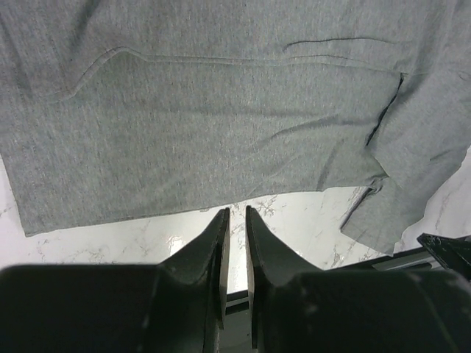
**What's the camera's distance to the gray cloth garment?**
Approximately 227 millimeters.

